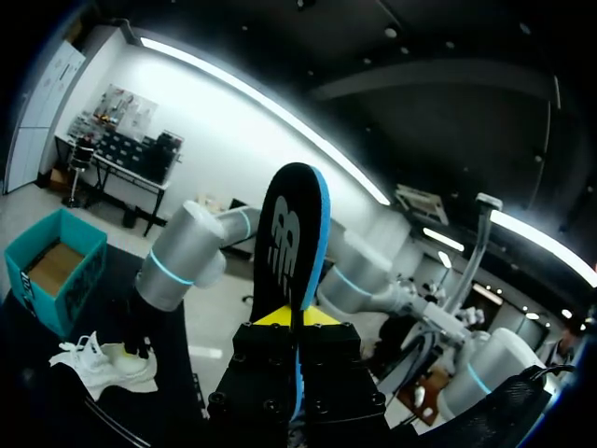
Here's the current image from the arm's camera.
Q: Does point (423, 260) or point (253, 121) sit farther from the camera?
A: point (423, 260)
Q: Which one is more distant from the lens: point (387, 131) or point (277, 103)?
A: point (387, 131)
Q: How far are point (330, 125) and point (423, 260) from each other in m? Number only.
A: 6.42
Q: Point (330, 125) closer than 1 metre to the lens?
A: no
